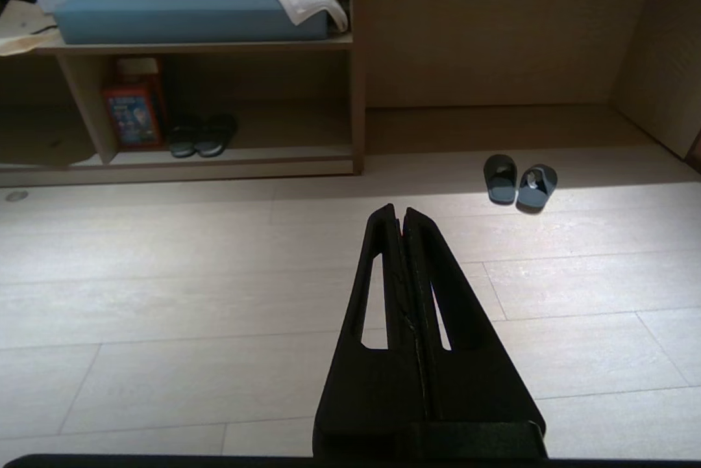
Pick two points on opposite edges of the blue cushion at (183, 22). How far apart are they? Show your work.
Real span ≈ 70.2 cm
Edges: (57, 22), (326, 22)
Span in the image = 326 - 57 = 269 px
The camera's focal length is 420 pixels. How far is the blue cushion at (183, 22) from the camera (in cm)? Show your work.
Distance from the camera = focal length · real span / span in the image = 420 · 70.2 / 269 = 109.6 cm
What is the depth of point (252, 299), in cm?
99.8
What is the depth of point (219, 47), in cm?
114.8
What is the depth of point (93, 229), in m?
1.19
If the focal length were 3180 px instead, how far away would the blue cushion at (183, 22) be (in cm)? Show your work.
Distance from the camera = focal length · real span / span in the image = 3180 · 70.2 / 269 = 829.9 cm
